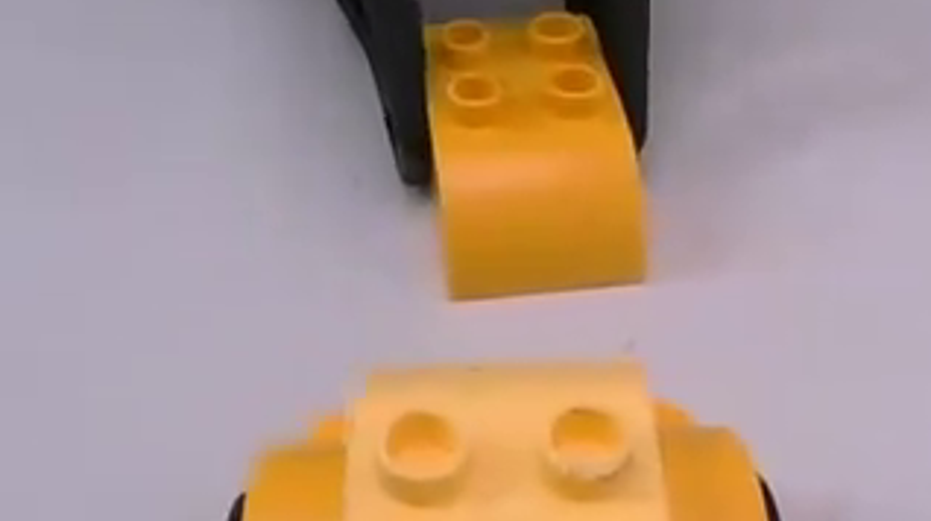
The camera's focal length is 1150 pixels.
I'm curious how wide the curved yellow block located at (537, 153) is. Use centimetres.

3.2 centimetres.

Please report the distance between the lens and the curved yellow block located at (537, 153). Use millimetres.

182 millimetres.

